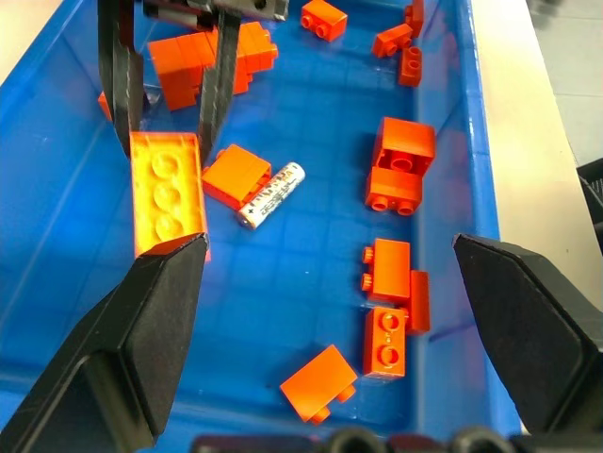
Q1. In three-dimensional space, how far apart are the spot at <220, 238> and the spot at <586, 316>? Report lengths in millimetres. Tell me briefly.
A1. Going straight from the spot at <220, 238> to the spot at <586, 316> covers 166 millimetres.

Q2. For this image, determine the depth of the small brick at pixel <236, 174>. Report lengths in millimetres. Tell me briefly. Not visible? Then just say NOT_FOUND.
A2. In camera coordinates, the small brick at pixel <236, 174> has a depth of 200 millimetres.

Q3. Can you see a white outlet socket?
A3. no

